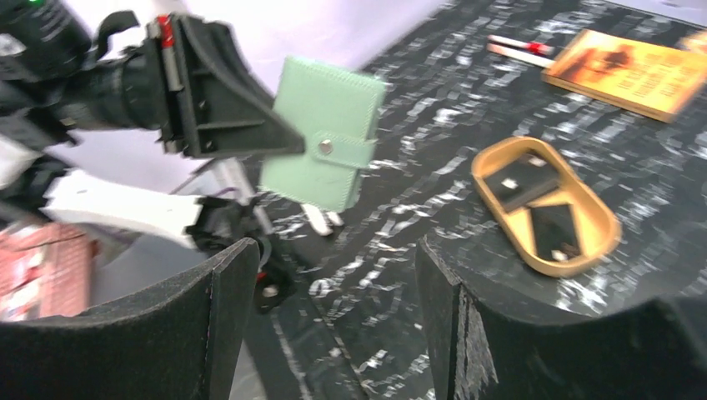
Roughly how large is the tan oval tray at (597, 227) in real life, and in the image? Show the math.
Real size ≈ 19.5 cm
Opposite edges: (494, 145), (591, 265)
Size in pixels = √((591 − 494)² + (265 − 145)²) = 154 px
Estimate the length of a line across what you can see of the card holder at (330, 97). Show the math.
Real size ≈ 10.5 cm
Opposite edges: (305, 202), (339, 68)
Size in pixels = √((339 − 305)² + (202 − 68)²) = 138 px
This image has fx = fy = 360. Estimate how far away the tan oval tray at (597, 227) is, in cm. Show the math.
Distance = focal length × real size / size in pixels = 360 × 19.5 / 154 = 45.6 cm
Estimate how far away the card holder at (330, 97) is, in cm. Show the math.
Distance = focal length × real size / size in pixels = 360 × 10.5 / 138 = 27.4 cm
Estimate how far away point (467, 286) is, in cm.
9.1
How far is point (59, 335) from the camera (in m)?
0.048
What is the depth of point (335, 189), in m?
0.279
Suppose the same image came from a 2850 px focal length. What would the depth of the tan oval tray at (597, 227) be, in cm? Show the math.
Distance = focal length × real size / size in pixels = 2850 × 19.5 / 154 = 360.9 cm
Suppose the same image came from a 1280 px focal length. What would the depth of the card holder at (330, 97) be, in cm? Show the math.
Distance = focal length × real size / size in pixels = 1280 × 10.5 / 138 = 97.4 cm
